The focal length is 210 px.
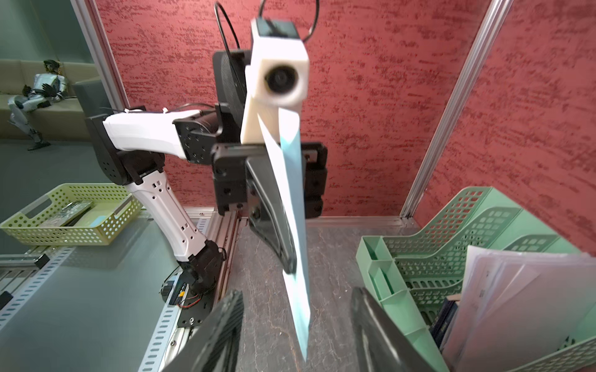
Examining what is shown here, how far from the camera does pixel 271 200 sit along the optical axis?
137 millimetres

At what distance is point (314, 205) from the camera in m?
0.20

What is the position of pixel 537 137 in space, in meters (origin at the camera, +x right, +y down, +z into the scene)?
(0.551, -0.095, 0.472)

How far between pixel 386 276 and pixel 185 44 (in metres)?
0.81

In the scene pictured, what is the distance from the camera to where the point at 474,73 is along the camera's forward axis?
60.7cm

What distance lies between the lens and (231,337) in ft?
0.25

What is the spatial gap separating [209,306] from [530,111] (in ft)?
2.92

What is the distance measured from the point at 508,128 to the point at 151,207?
2.834ft

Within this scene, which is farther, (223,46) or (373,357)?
(223,46)

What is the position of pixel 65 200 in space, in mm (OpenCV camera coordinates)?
(-831, 64, 756)

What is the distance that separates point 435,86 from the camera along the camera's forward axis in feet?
2.13

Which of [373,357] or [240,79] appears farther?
[240,79]

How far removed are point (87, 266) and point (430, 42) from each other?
45.06 inches

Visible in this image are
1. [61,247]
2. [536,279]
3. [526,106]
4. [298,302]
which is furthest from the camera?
[61,247]

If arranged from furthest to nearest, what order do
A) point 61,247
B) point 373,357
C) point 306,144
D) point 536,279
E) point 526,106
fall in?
1. point 61,247
2. point 526,106
3. point 536,279
4. point 306,144
5. point 373,357

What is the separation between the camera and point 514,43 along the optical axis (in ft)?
1.69

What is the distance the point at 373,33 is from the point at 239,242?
711 millimetres

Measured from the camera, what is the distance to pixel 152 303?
536 millimetres

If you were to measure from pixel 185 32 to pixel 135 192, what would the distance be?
15.71 inches

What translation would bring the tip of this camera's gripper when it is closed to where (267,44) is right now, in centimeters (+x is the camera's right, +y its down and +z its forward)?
(-1.6, -12.4, 2.4)

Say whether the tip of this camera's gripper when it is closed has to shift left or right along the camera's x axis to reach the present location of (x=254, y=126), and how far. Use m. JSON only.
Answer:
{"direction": "left", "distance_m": 0.033}

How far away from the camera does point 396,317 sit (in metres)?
0.52

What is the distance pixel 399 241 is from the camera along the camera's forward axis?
2.148ft

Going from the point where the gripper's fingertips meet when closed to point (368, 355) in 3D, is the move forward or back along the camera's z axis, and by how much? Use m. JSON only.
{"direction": "back", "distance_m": 0.020}

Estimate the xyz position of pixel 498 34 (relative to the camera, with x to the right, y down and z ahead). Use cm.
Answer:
(54.1, -36.3, 54.9)

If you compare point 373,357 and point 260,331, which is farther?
point 260,331

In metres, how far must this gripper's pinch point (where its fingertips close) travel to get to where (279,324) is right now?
0.51
